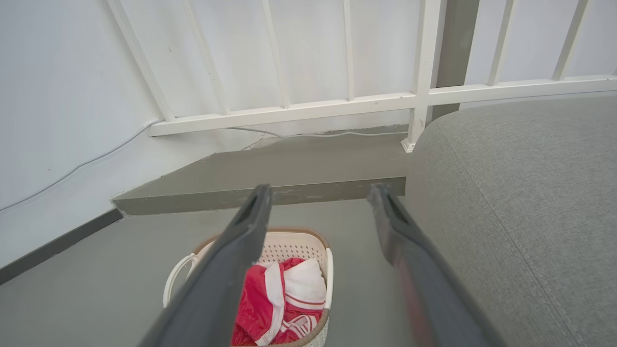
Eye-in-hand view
**Compare the depth of the point at (540,234) and the point at (398,60). Which is farther?**
point at (398,60)

**100 cm: is the point at (45,130) farther than that from the camera?**
Nope.

**Range to the point at (268,51)? (in centimetres) Leave out the unit.**
86.6

**Is it the point at (513,229) or the point at (199,27) that's farther from the camera?**
point at (199,27)

**Say the depth of the point at (186,147). (in centimetres) Leave out the unit.**
89.3

